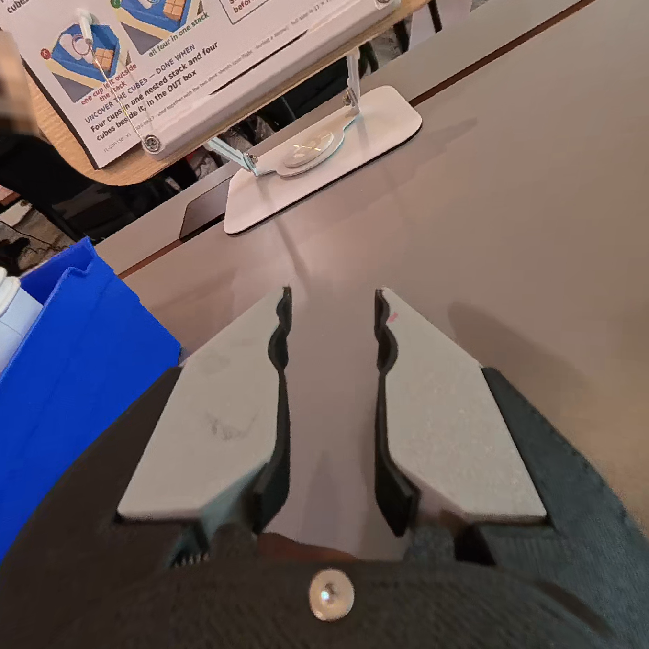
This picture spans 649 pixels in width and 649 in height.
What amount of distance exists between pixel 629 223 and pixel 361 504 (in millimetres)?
189

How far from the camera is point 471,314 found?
201 millimetres

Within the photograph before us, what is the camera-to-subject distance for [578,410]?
5.83 inches

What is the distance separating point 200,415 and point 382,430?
0.124 feet

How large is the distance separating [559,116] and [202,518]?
33.1 centimetres

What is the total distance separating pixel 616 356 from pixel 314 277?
192 millimetres

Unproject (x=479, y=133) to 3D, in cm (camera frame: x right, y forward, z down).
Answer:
(12.4, 30.5, -15.2)

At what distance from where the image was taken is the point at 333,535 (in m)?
0.164

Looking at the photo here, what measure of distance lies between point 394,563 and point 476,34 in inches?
21.60

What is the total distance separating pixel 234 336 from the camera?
0.105 meters

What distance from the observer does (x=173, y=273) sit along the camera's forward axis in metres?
0.416

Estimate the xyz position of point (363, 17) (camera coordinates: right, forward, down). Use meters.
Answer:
(0.027, 0.258, -0.205)

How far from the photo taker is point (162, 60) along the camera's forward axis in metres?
0.283

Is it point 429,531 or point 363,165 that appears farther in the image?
point 363,165

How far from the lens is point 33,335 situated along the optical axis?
19.3cm

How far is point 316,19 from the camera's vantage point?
26.7 centimetres

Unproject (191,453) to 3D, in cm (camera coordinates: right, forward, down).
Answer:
(-2.5, 7.3, 2.4)

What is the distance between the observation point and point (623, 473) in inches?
5.10

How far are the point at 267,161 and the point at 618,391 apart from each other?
43.8 centimetres
